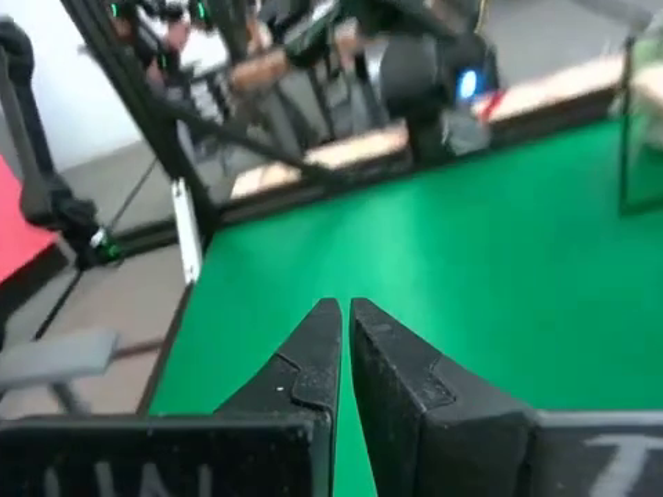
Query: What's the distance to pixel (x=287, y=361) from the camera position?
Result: 7.3 centimeters
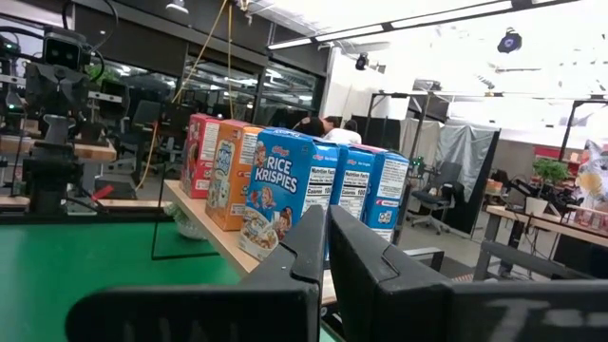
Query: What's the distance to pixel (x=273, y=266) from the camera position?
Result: 6.5 centimeters
